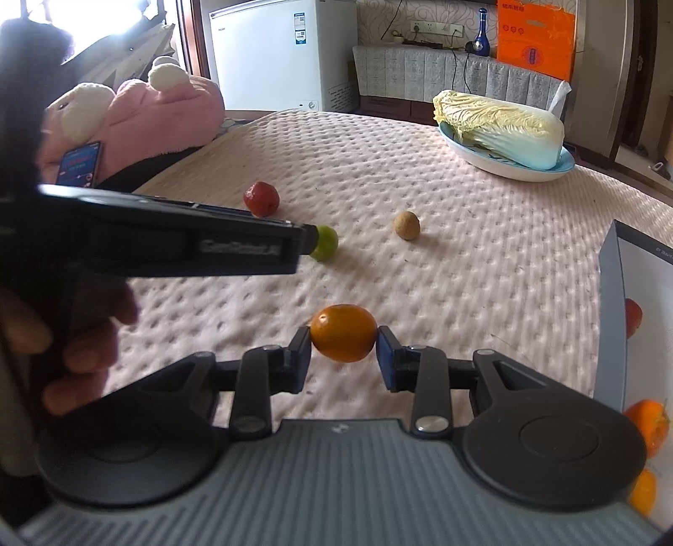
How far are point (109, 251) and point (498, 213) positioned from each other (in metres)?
0.314

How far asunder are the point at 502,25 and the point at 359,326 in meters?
1.687

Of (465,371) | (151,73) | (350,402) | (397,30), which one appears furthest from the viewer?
(397,30)

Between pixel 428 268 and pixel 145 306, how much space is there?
0.744 ft

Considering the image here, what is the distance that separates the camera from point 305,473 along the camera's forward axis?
43 millimetres

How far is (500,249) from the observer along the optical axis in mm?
246

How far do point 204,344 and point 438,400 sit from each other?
0.171m

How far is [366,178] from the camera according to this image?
1.126ft

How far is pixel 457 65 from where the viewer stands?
51.66 inches

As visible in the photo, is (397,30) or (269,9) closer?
(269,9)

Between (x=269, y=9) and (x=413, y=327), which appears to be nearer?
(x=413, y=327)

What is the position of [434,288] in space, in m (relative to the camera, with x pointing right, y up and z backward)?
(0.067, -0.022, -0.219)

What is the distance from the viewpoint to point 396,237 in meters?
0.263

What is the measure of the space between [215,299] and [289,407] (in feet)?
0.339

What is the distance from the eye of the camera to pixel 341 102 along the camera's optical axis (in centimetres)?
177.8

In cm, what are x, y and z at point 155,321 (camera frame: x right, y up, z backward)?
(-14.0, -4.8, -20.2)

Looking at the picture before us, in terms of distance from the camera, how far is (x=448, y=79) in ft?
4.560

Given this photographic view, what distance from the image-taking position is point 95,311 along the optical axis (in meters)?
0.105

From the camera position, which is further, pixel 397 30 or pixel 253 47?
pixel 397 30

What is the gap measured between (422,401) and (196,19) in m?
2.412

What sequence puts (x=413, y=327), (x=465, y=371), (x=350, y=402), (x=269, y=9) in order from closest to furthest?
(x=465, y=371) → (x=350, y=402) → (x=413, y=327) → (x=269, y=9)

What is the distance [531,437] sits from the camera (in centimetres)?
4.6

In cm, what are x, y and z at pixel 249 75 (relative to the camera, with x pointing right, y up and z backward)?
(-57.9, 114.7, -166.5)
